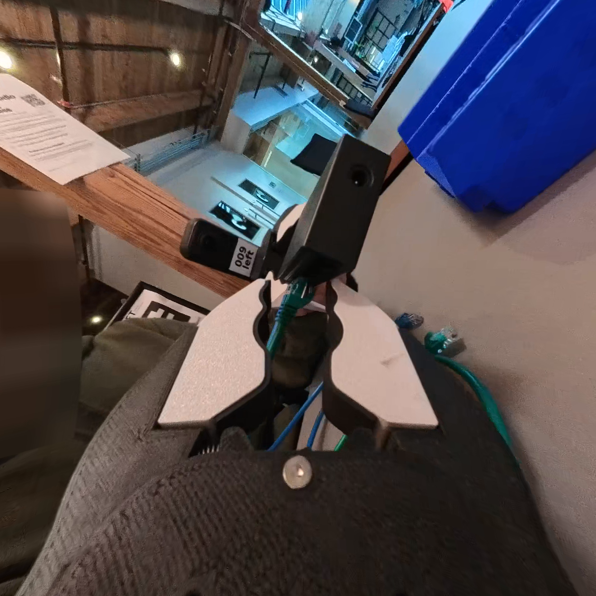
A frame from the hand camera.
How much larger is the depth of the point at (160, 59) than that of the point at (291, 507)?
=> by 3356 mm
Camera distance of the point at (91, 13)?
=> 2378 mm or so.
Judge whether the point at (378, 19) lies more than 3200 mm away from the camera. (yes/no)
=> yes
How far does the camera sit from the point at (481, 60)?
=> 301 mm from the camera.
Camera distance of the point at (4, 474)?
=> The camera is 255 mm from the point at (4, 474).
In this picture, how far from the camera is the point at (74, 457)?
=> Estimated at 291 mm.
